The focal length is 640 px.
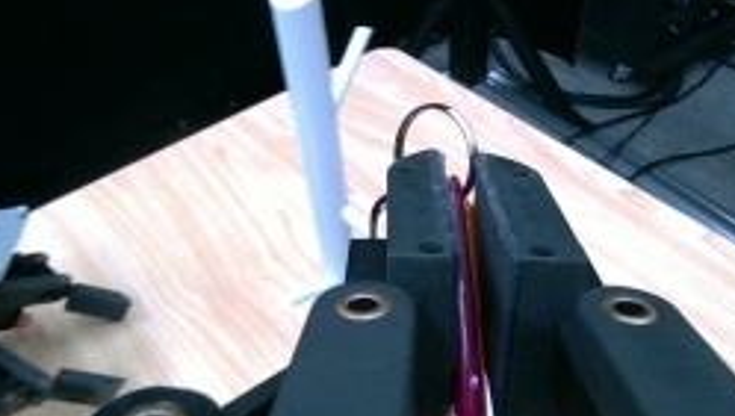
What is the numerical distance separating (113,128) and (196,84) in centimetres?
16.3

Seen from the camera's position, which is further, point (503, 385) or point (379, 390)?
point (503, 385)

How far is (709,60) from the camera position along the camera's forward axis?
1.76 m

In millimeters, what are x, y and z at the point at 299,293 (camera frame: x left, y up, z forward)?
(49, -63, 477)

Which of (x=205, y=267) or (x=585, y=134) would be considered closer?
(x=205, y=267)

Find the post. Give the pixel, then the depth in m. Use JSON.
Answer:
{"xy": [308, 113], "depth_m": 0.287}

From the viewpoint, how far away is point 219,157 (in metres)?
0.60

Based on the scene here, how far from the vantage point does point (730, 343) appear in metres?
0.41

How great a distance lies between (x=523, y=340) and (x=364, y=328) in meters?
0.02

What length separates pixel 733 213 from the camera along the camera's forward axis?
135.8cm

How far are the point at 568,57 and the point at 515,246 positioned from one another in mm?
1611

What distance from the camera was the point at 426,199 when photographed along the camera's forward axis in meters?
0.10

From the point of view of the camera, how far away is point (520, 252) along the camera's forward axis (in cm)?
8.0

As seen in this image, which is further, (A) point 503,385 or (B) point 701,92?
(B) point 701,92

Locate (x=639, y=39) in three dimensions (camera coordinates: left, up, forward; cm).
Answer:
(-69.9, 43.3, 159.4)

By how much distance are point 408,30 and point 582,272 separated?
157.3cm

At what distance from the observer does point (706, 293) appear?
17.18 inches

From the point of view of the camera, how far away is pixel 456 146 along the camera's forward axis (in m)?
0.58
